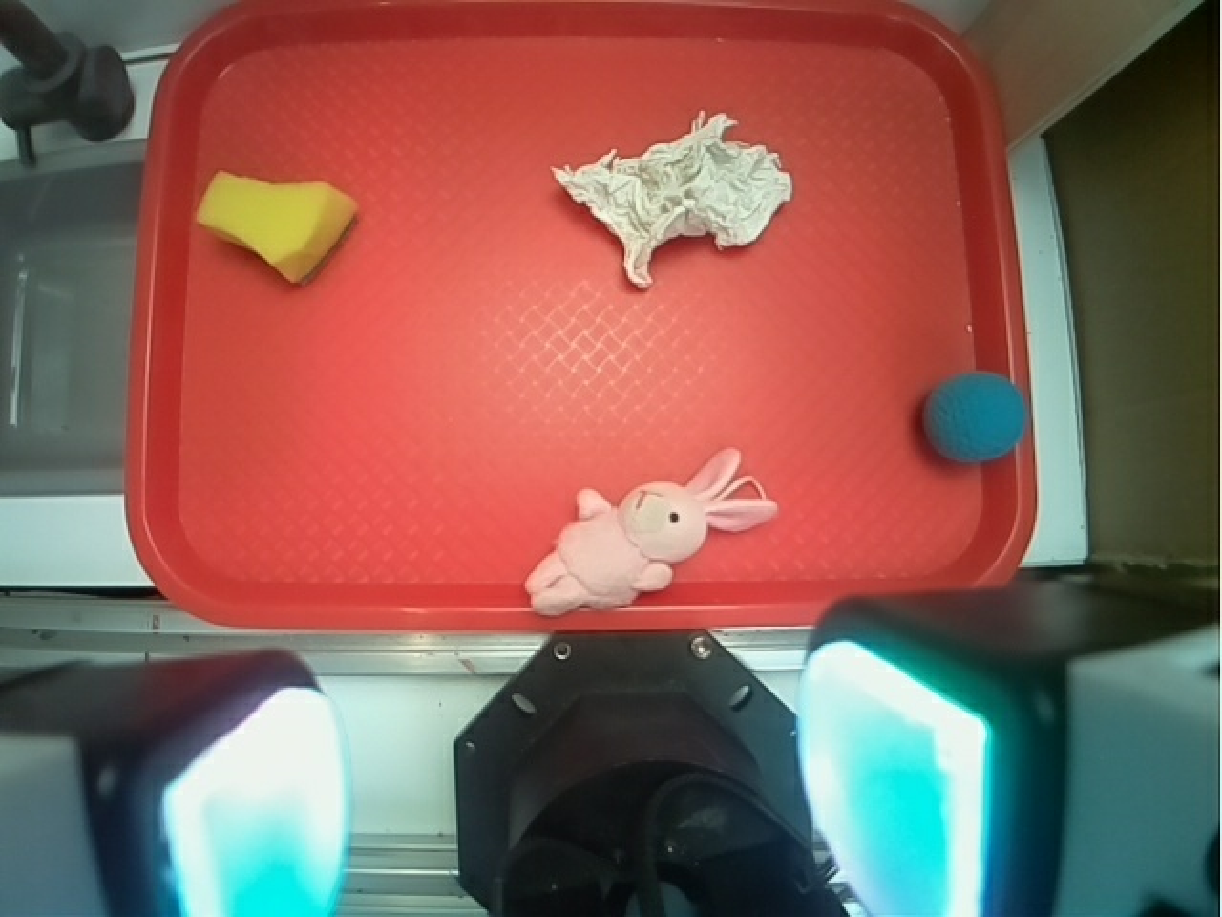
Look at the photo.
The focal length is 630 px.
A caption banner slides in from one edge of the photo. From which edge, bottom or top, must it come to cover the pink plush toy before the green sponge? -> bottom
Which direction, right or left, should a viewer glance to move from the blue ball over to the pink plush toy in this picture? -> left
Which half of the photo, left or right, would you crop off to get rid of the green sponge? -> left
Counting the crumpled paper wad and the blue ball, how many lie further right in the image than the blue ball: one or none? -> none
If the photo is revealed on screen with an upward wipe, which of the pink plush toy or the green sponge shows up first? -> the pink plush toy
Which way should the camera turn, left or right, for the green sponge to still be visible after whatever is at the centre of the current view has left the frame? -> left
